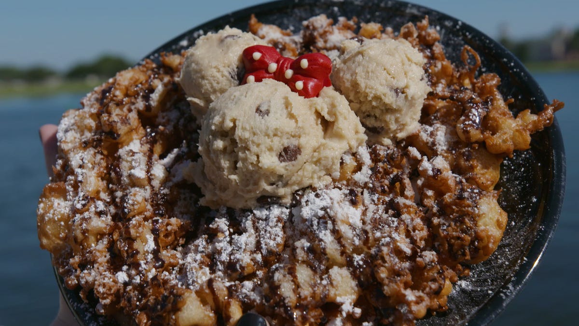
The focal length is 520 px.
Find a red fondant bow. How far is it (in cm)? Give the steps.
Location: (287, 69)
Edges: (243, 60), (328, 77)
Span in the image = sqrt((328 - 243)^2 + (77 - 60)^2) = 87 px
True span: about 3.4 cm
Depth = focal length * true span / span in the image = 520 * 3.4 / 87 = 20.3 cm
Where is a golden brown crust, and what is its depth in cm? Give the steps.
Location: (281, 248)
Edges: (41, 223), (552, 118)
Span in the image = sqrt((552 - 41)^2 + (223 - 118)^2) = 522 px
True span: about 20.0 cm
Depth = focal length * true span / span in the image = 520 * 20.0 / 522 = 19.9 cm
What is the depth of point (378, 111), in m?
0.204
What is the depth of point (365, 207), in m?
0.196
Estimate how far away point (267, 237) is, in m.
0.195
